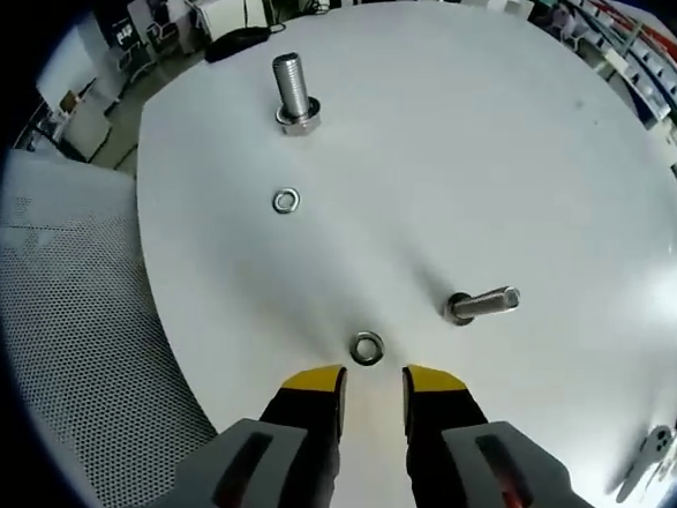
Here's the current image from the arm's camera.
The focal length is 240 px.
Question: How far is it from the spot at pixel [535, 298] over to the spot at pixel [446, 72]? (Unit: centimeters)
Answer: The distance is about 24.9 centimeters.

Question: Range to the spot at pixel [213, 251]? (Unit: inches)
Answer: I'd estimate 6.0 inches.

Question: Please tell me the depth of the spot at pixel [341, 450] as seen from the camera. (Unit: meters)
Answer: That's 0.108 meters.

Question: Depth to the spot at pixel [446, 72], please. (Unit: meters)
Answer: The camera is 0.198 meters from the spot at pixel [446, 72].

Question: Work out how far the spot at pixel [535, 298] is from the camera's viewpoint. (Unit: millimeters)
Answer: About 122 millimeters from the camera.

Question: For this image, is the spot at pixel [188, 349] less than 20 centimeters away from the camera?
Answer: yep

